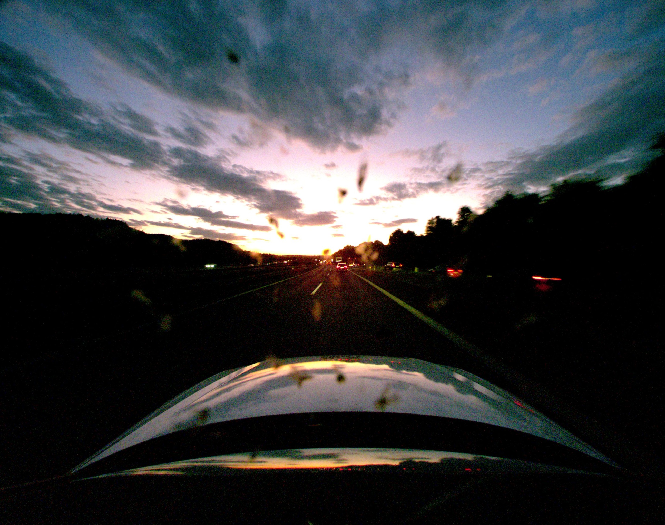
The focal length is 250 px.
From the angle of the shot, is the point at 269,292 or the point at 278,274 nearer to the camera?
the point at 269,292

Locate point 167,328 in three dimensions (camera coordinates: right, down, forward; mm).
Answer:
(-4124, 1610, 6042)

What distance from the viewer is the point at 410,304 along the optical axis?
8777mm

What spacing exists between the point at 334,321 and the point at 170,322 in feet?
14.3

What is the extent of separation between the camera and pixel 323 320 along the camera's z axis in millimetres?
6497

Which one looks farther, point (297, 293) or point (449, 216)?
point (449, 216)

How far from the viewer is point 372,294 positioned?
11.5 metres

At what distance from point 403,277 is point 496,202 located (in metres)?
23.3

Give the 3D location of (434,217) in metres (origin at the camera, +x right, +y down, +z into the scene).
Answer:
(20.45, -9.02, 52.34)

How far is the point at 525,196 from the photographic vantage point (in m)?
37.9

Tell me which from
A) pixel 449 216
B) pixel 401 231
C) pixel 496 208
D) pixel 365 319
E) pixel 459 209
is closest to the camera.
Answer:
pixel 365 319

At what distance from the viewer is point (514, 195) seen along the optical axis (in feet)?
113

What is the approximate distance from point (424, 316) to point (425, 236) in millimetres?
48678

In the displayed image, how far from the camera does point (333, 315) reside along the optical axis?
7.19 metres

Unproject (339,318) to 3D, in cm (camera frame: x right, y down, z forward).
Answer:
(7, 153, 668)

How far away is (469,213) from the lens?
4232 centimetres

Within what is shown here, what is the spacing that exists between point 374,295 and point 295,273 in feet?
76.9

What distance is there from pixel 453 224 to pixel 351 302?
44.9 metres

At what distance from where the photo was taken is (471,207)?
4248cm

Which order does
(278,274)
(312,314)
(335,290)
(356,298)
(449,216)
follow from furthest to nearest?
(449,216) > (278,274) > (335,290) > (356,298) > (312,314)

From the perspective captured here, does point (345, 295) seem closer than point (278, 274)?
Yes

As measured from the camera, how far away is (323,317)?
6.92 metres

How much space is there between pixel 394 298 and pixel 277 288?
320 inches
